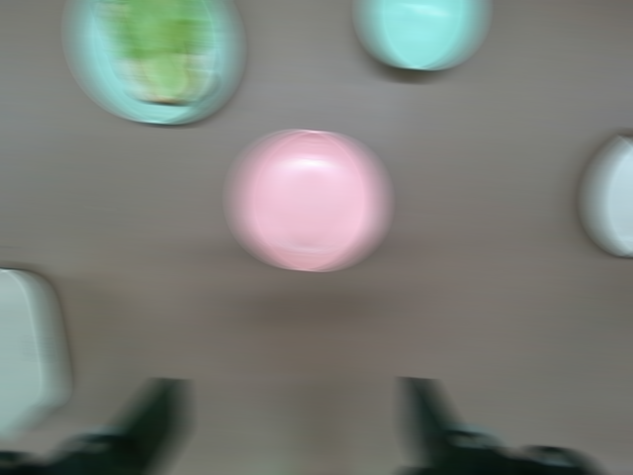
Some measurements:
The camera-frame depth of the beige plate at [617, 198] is 55.0 cm.
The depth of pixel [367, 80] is 52.9 cm.
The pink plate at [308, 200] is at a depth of 55.9 cm.
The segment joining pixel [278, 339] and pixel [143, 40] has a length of 45.9 cm.
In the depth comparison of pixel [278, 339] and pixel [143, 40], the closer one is pixel [143, 40].
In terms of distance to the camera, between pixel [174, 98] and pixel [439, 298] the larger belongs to pixel [439, 298].
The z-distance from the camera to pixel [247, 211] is 54.8 cm.
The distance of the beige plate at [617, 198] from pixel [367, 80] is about 40.0 cm.
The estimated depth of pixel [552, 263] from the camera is 58.1 cm.
